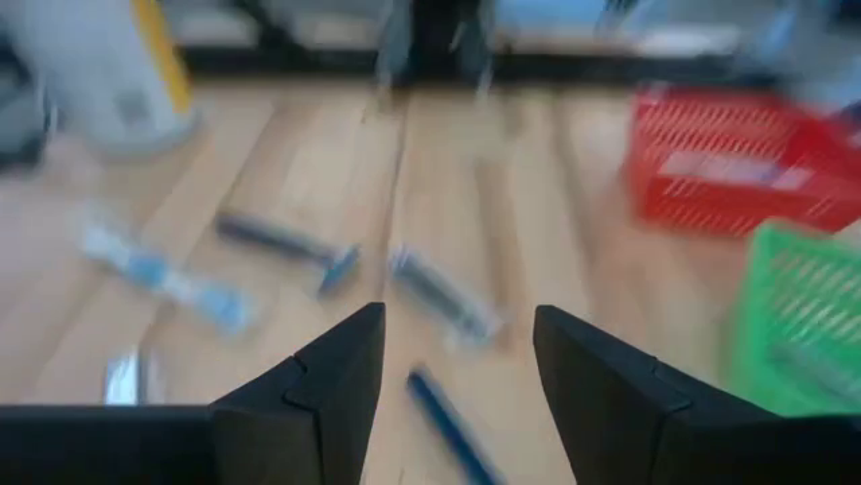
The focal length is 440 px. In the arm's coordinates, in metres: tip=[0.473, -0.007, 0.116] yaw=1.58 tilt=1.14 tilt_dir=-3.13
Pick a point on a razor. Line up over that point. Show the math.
Razor: pixel (289, 245)
Going straight down, the gripper lands at: (449, 484)
Offset right in the picture ≈ -0.106 m
Offset up in the picture ≈ 0.148 m
Picture right, in the arm's axes = (cos(yaw), sin(yaw)) = (cos(1.58), sin(1.58)) = (-0.009, 1.000)
Picture up, in the arm's axes = (-sin(yaw), cos(yaw)) = (-1.000, -0.009)
Move = offset right · picture right + offset up · picture up = -0.106 · (-0.009, 1.000) + 0.148 · (-1.000, -0.009) = (-0.147, -0.107) m
Goal = tip + move = (0.473, -0.007) + (-0.147, -0.107) = (0.326, -0.114) m
Length of the move = √((-0.147)² + (-0.107)²) = 0.182 m
Lined up before moving (within 0.02 m)? 0.182 ≥ 0.02, so no
